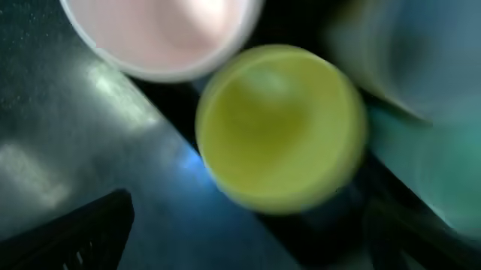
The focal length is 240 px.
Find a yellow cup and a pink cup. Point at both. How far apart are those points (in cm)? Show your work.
Yellow cup: pixel (281, 128), depth ≈ 14.0 cm
Pink cup: pixel (167, 40), depth ≈ 17.8 cm
Offset in the image plane ≈ 10.1 cm
Depth offset = 17.8 − 14.0 = 3.8 cm
Total distance = √(offset in the image plane² + depth offset²) = √(10.1² + 3.8²) = 10.8 cm
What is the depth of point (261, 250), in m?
0.25
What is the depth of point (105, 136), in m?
0.20
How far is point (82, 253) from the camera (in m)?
0.07
